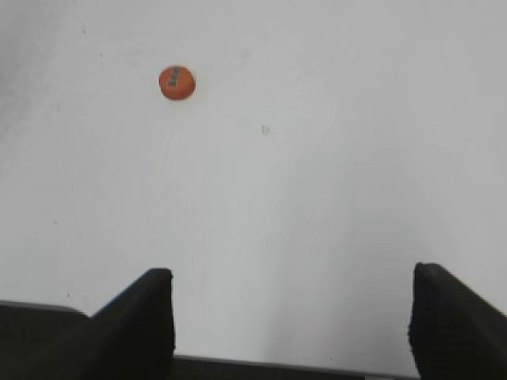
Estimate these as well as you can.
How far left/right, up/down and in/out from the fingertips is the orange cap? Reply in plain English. Seen from the gripper's frame, the fingertips reach the orange cap by moving 9.2 centimetres left, 1.0 centimetres up and 29.2 centimetres forward.
